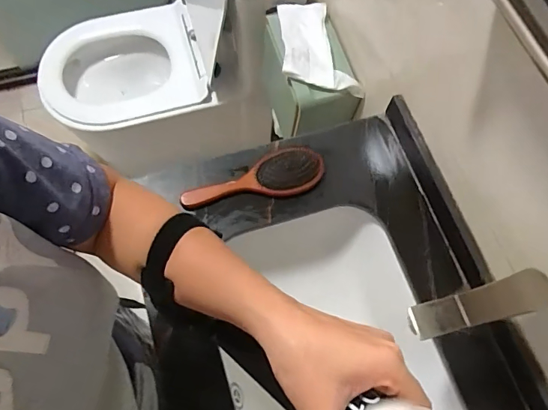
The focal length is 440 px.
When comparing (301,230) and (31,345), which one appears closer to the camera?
(31,345)

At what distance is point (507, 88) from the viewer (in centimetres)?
51.7

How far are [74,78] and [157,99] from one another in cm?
24.8

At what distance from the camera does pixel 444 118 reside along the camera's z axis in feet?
3.095

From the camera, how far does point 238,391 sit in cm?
62.8

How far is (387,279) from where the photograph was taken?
67.7 centimetres

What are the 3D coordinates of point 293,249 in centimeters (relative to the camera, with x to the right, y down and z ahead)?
(3.1, 7.0, 69.5)

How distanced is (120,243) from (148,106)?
956 millimetres

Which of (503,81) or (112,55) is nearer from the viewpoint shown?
(503,81)

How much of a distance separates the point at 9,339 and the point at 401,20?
0.910 metres

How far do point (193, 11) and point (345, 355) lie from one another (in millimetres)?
1277

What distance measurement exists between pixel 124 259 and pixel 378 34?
781mm

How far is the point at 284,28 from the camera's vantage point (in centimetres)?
91.5

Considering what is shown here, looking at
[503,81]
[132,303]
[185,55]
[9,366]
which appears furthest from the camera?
[185,55]

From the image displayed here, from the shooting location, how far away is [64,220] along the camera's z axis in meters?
0.333

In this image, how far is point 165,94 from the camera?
124.4 cm

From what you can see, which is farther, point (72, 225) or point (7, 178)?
point (72, 225)

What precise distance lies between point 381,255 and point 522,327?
210mm

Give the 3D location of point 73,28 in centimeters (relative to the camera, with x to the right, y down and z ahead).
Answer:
(-56.2, -49.4, 124.4)

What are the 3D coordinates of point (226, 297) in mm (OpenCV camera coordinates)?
(-35, 67, 320)

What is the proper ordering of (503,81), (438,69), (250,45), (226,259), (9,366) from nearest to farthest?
(9,366), (226,259), (503,81), (438,69), (250,45)

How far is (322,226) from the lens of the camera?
2.289 feet

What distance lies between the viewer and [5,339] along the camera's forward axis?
0.901 feet
